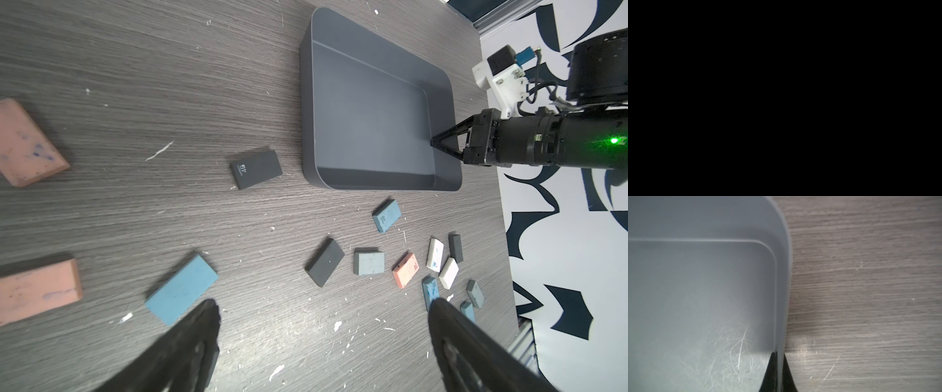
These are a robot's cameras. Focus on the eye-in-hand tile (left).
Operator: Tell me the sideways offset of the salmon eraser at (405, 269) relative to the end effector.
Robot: right 12.1 cm
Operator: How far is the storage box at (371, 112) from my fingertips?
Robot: 28.0 cm
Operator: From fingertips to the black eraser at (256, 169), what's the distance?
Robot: 14.9 cm
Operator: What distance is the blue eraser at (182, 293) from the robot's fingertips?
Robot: 13.3 cm
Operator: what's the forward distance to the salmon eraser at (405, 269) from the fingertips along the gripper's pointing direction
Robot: 16.7 cm
